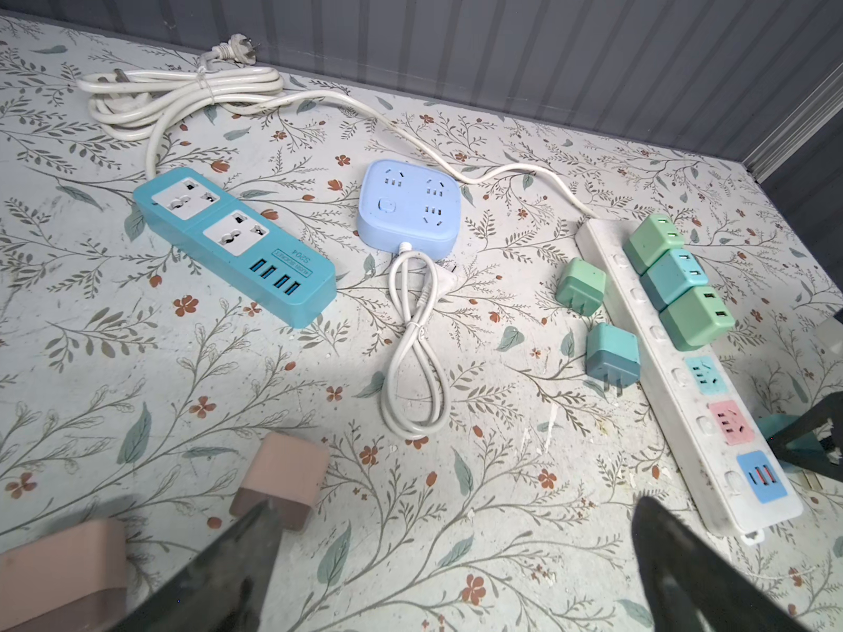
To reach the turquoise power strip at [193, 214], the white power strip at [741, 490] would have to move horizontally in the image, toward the left.
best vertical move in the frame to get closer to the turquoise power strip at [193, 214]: up
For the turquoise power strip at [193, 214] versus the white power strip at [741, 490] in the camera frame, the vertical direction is up.
